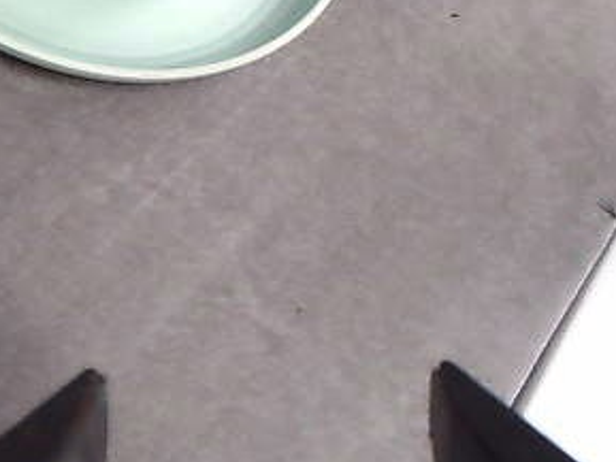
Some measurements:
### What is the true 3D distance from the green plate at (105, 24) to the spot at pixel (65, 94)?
Roughly 1.3 inches

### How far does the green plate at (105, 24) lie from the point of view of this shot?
Roughly 13.8 inches

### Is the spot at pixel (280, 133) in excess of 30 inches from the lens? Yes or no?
No

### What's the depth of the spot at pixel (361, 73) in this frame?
Roughly 15.6 inches

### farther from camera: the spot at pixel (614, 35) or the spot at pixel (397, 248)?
The spot at pixel (614, 35)

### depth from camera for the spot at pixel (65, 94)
Roughly 13.3 inches

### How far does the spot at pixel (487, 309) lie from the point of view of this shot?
Roughly 14.7 inches

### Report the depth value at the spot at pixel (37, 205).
Roughly 12.6 inches

